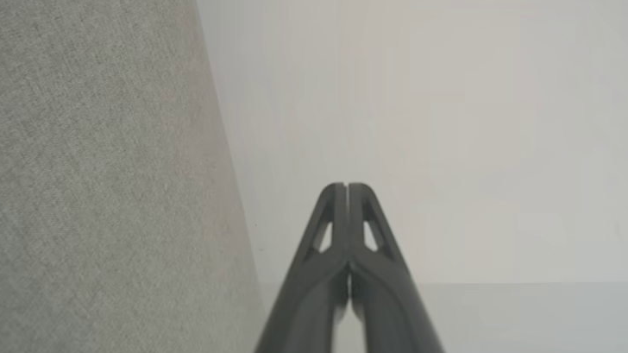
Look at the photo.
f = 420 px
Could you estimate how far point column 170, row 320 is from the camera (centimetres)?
31.2 cm
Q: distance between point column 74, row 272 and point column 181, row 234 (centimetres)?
12.8 cm
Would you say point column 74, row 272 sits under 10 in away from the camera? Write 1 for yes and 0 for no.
1
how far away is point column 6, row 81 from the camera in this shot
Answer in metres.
0.172 m
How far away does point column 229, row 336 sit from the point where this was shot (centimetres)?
45.8 cm
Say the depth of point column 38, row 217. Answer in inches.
7.4 in
